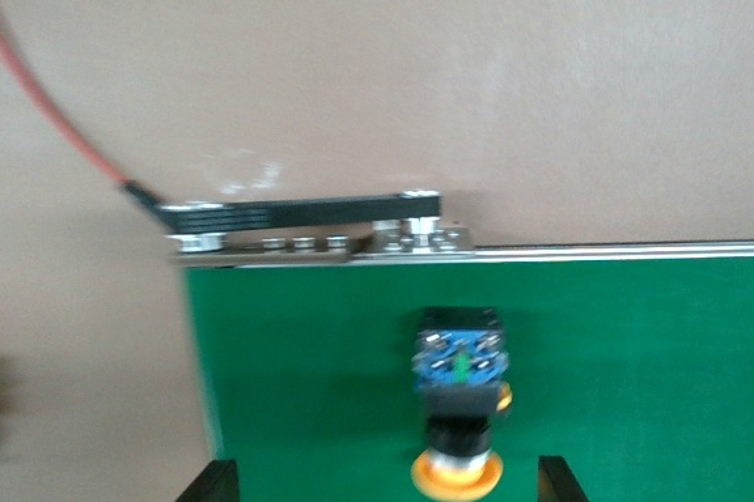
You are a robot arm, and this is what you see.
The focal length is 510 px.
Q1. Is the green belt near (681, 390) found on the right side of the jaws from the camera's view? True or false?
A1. true

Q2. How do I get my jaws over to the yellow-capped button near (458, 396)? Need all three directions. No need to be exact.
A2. right by 25 mm, then up by 9 mm, then forward by 47 mm

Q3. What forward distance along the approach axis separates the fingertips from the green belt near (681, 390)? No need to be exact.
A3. 72 mm

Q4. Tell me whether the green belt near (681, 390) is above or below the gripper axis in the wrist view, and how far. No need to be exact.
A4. up by 3 mm

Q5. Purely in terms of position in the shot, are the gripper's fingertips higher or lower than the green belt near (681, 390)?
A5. lower

